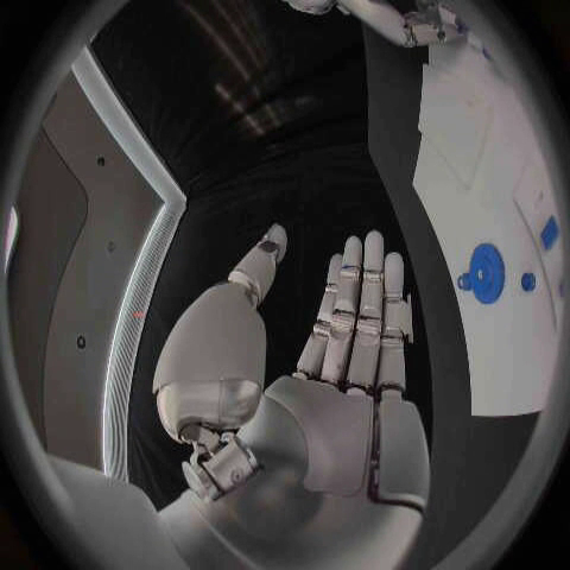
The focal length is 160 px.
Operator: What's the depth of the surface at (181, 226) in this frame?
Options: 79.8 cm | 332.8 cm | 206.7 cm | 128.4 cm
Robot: 128.4 cm
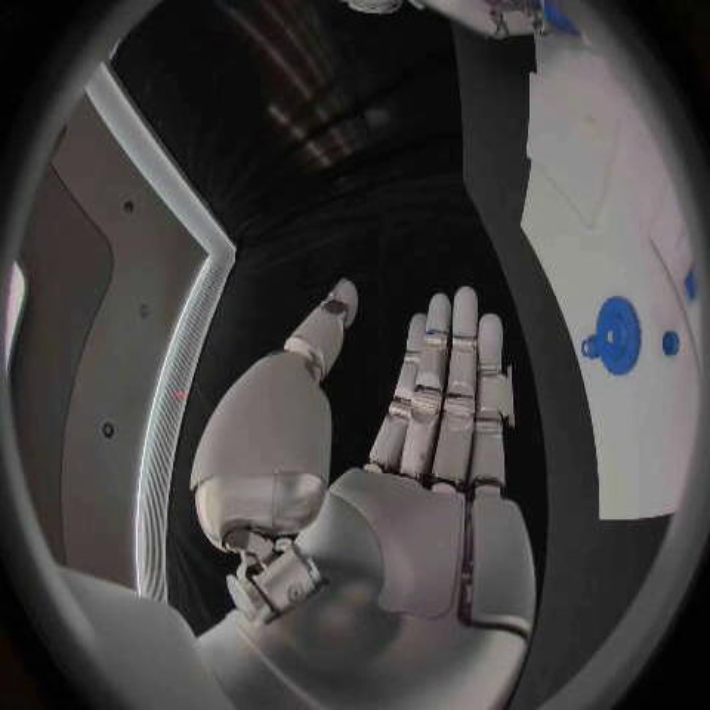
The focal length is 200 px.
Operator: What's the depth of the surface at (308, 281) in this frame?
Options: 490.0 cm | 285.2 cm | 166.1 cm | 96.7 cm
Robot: 96.7 cm
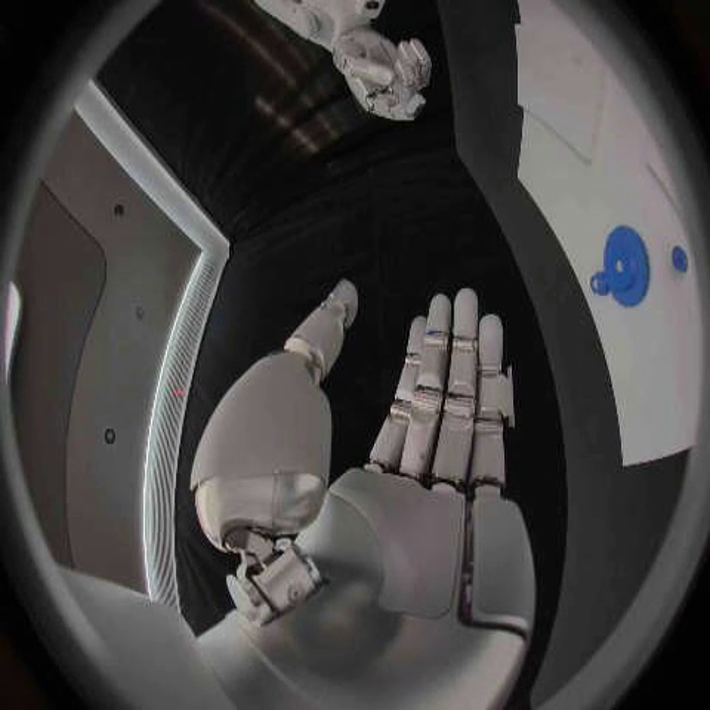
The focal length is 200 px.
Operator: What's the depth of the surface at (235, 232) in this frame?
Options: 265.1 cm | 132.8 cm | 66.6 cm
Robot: 132.8 cm
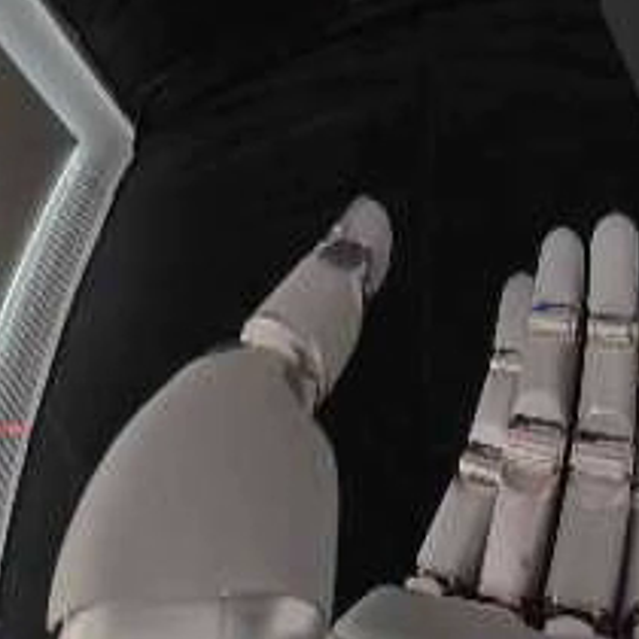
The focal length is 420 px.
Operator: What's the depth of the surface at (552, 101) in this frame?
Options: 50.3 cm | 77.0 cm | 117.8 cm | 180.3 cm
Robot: 77.0 cm
